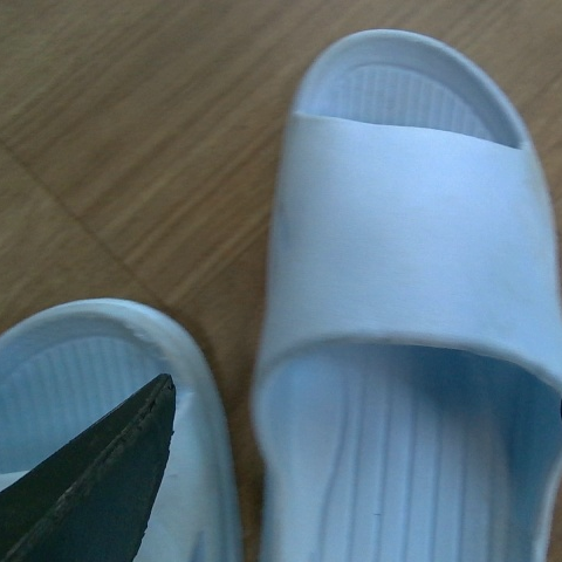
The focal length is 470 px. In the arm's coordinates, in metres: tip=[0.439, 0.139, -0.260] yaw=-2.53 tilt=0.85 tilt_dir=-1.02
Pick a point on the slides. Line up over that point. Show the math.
Slides: at (418, 234)
Spot straight below the gripper: (342, 407)
Offset right in the picture ≈ 0.013 m
Offset up in the picture ≈ 0.038 m
Picture right, in the arm's axes = (cos(yaw), sin(yaw)) = (cos(-2.53), sin(-2.53)) = (-0.819, -0.574)
Picture up, in the arm's axes = (-sin(yaw), cos(yaw)) = (0.574, -0.819)
Move = offset right * picture right + offset up * picture up = 0.013 * (-0.819, -0.574) + 0.038 * (0.574, -0.819) = (0.011, -0.039) m
Target = tip + move = (0.439, 0.139) + (0.011, -0.039) = (0.450, 0.100) m
Distance to move = sqrt(0.011^2 + (-0.039)^2) = 0.041 m
Lined up already (within 0.02 m)? 0.041 >= 0.02, so no
